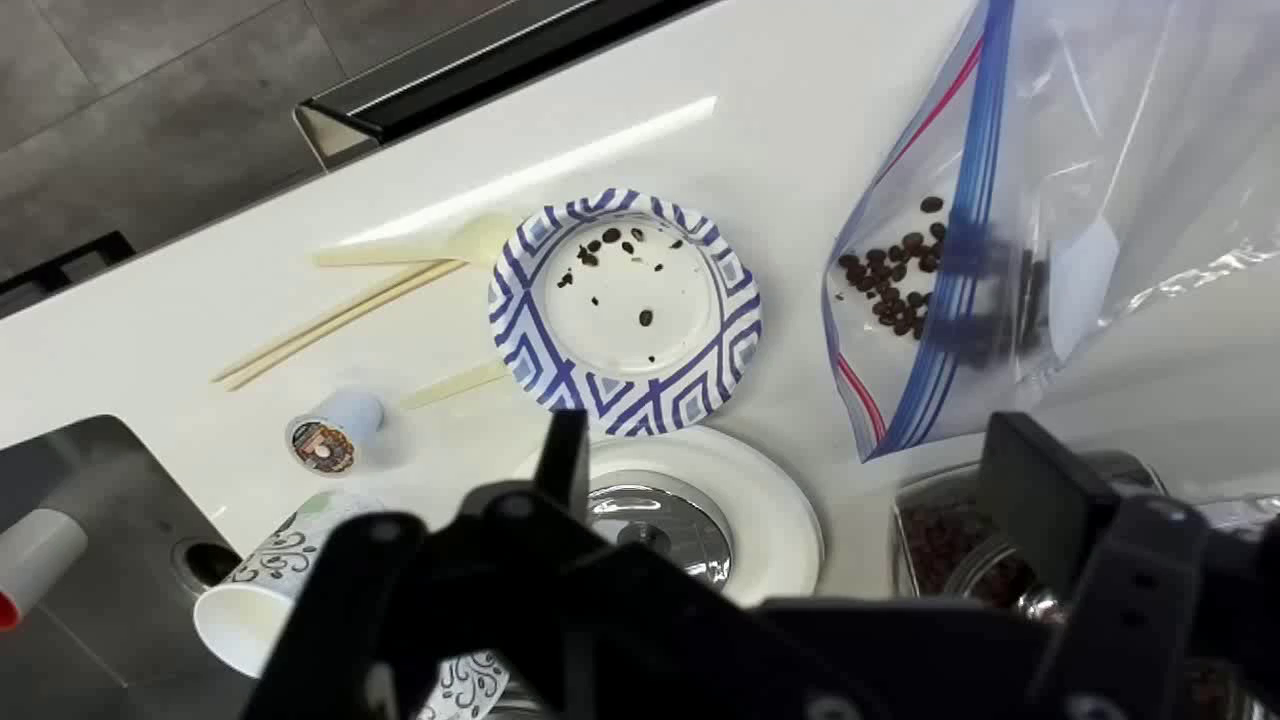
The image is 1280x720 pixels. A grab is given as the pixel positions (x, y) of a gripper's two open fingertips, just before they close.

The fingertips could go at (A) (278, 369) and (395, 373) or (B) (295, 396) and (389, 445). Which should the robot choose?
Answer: B

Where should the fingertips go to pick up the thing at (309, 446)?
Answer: [[298, 387], [387, 450]]

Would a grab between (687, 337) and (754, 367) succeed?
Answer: Yes

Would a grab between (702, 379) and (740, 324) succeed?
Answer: No

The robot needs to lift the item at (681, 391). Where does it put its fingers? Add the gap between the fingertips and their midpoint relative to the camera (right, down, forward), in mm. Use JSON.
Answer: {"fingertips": [[488, 250], [564, 277]], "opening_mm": 46, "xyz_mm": [-68, -57, 420]}

